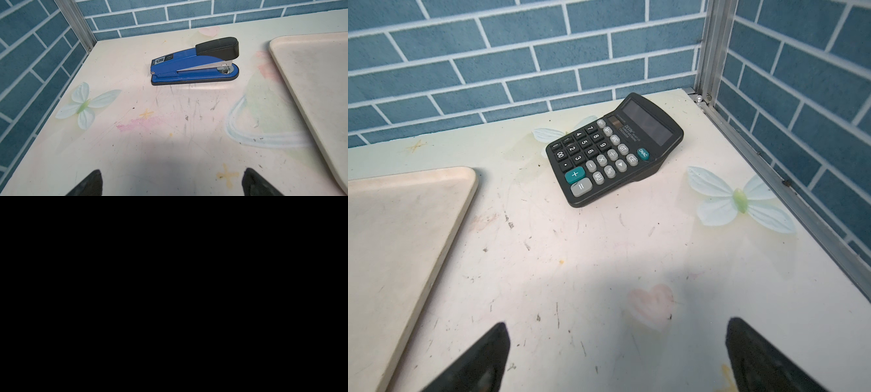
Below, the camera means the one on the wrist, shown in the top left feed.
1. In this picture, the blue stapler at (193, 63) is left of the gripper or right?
right
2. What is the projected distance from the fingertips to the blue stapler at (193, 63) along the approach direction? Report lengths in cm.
approx. 16.2 cm
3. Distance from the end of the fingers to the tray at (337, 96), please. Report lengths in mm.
approx. 263 mm
